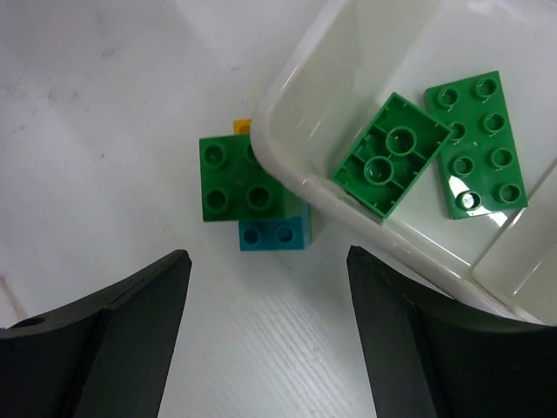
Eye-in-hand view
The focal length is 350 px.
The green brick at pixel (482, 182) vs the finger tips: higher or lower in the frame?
higher
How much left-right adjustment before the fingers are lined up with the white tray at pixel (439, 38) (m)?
right: 0.084 metres
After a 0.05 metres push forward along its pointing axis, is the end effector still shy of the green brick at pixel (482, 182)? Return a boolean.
false
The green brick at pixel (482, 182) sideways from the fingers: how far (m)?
right: 0.098 metres
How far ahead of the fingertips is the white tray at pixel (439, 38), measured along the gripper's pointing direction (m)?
roughly 0.090 metres
